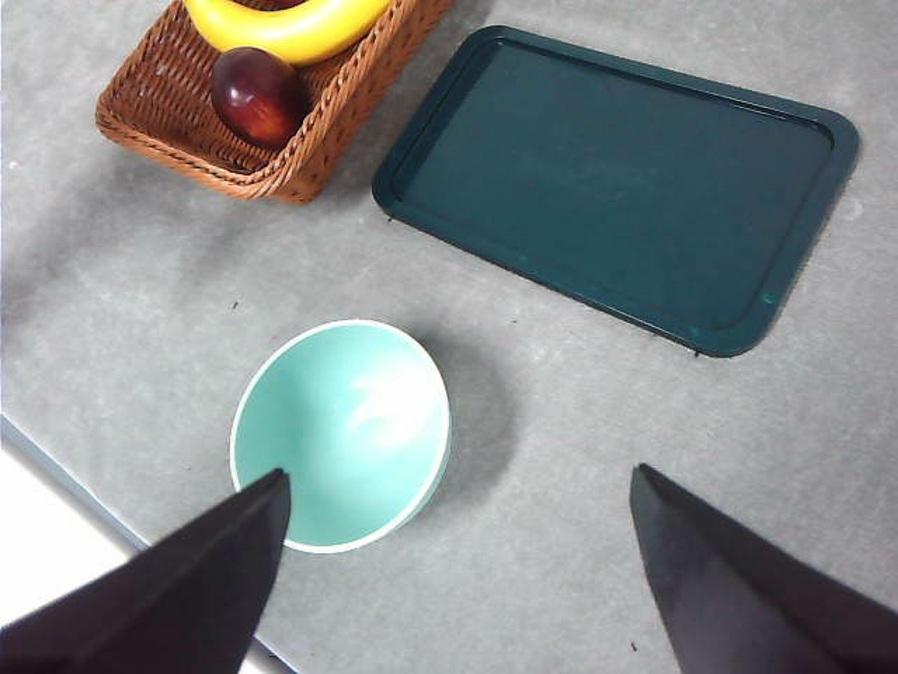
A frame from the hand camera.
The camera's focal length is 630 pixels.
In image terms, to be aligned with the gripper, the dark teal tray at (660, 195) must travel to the left.
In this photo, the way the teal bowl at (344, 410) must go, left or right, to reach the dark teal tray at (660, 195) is right.
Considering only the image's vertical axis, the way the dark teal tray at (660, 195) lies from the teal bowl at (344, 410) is up.
